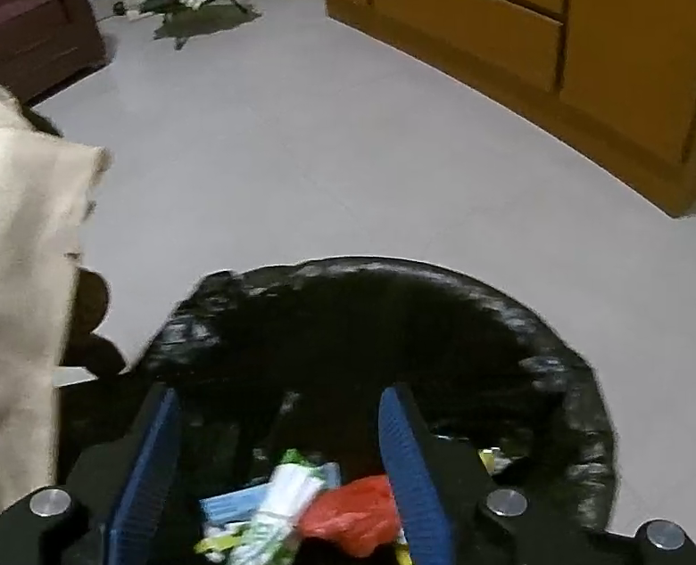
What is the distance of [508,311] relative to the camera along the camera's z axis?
26.9cm

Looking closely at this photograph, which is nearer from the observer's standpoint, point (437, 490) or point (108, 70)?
point (437, 490)

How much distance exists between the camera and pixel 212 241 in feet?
3.444

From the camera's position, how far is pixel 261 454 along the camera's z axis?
32.5cm

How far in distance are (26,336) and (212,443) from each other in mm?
149

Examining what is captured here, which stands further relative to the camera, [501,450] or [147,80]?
[147,80]

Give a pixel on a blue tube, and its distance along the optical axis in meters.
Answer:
(236,503), 0.290 meters

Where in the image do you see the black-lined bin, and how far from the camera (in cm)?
(575,401), 22.5 cm

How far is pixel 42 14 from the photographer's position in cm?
142.0

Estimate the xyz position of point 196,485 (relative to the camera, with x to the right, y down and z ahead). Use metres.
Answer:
(-0.085, 0.119, 0.296)

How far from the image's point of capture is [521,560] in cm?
6.7

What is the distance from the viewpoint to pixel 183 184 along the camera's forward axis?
1.186 meters

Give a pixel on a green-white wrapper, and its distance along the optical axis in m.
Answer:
[281,517], 0.269 m

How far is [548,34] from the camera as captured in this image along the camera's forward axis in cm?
102.1

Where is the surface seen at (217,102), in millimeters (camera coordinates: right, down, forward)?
(-354, -500, 1435)

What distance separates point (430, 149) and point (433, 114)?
0.484 feet

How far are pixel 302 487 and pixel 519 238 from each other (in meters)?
0.806

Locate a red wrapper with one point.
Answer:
(357, 512)

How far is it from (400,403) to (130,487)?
0.056m

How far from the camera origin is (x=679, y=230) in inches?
38.05

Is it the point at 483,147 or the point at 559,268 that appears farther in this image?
the point at 483,147
